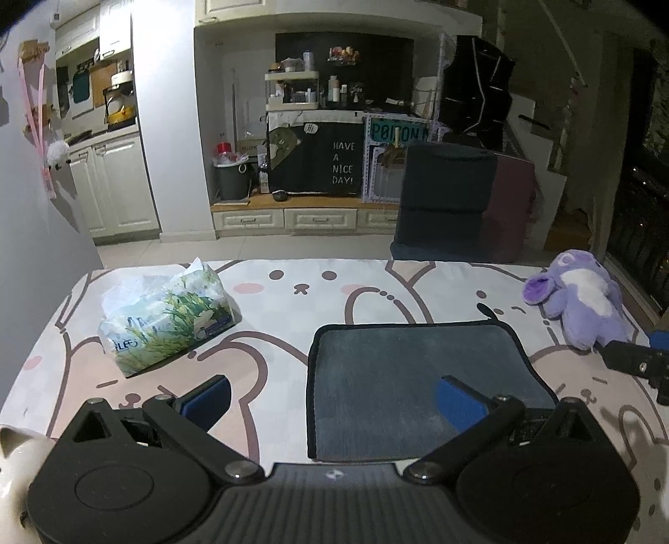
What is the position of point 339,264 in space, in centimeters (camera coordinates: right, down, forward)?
(1.1, -7.2, 54.2)

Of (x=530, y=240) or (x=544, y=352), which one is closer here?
(x=544, y=352)

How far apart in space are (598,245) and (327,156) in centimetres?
249.4

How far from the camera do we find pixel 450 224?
1.168 m

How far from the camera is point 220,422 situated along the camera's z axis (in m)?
0.313

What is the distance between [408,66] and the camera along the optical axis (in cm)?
167.4

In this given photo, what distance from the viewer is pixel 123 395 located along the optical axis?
0.322m

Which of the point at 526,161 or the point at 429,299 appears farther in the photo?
the point at 526,161

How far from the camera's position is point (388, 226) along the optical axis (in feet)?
6.820

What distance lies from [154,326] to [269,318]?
16.3cm

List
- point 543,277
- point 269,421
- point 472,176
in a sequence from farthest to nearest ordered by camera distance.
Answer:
point 472,176, point 543,277, point 269,421

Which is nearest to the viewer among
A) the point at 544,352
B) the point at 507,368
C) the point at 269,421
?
the point at 269,421

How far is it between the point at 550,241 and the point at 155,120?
3089mm

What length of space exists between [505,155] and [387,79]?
3.163ft

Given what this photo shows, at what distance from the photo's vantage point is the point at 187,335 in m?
0.369

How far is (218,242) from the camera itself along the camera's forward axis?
2.060m

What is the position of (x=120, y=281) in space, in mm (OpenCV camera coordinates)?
(-407, -46, 495)

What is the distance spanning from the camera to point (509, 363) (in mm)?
364

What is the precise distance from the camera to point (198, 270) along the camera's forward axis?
1.270 feet

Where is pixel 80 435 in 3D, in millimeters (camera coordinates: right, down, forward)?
(-77, 40, 65)

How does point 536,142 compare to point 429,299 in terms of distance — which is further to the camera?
point 536,142

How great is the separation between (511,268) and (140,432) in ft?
2.125

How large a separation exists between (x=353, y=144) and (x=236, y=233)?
100.3cm
